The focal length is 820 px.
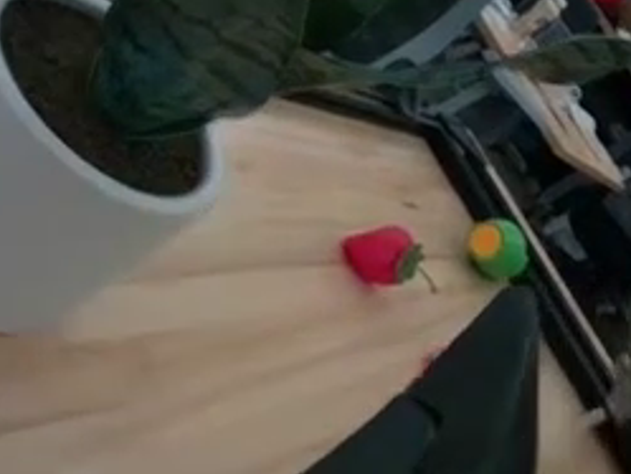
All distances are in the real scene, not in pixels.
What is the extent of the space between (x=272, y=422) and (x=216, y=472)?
48 millimetres

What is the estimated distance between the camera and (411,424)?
7.0 centimetres

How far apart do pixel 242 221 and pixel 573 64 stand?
0.867ft

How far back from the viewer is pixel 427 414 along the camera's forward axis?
7.1cm

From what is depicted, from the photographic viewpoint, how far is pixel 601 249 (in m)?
3.77

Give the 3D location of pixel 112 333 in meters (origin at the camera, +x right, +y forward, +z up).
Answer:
(-0.073, 0.338, -0.036)

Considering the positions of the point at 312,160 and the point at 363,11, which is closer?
the point at 363,11

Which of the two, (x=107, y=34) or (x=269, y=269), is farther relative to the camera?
(x=269, y=269)

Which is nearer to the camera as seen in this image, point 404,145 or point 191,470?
point 191,470

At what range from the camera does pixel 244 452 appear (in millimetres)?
354

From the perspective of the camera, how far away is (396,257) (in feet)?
1.71

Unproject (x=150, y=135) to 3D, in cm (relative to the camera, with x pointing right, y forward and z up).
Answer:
(-5.1, 28.5, 3.3)

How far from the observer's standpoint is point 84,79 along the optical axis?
28.5 centimetres

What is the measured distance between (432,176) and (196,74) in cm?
53.6

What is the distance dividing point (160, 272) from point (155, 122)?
0.380 feet

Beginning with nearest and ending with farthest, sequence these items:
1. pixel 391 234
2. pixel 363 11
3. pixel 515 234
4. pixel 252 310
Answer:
pixel 363 11
pixel 252 310
pixel 391 234
pixel 515 234

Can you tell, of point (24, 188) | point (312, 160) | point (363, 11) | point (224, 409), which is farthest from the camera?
point (312, 160)

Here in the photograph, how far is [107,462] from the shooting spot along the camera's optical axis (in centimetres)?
30.1

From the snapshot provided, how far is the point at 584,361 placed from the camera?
0.76m

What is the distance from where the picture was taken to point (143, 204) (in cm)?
26.2

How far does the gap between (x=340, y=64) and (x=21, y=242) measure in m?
0.11

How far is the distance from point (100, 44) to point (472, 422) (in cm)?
23.2

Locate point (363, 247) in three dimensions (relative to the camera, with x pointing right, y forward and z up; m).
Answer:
(0.032, 0.523, -0.006)
